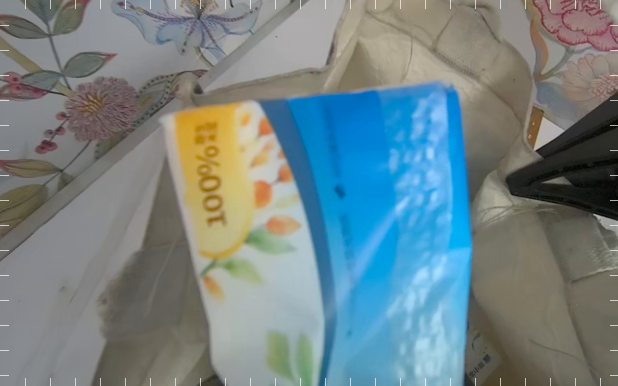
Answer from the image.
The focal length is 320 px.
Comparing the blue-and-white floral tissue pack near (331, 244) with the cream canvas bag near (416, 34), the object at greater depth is the cream canvas bag.
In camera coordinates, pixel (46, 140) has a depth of 42.0cm.
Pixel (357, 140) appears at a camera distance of 6.2cm.
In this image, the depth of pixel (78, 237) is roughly 42.2cm.
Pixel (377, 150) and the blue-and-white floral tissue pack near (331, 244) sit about 1.9cm from each other.
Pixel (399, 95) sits 6.2cm from the camera.
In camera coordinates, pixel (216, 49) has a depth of 53.2cm.
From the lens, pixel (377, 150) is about 6.2cm away.
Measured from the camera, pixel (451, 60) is 20.2cm away.
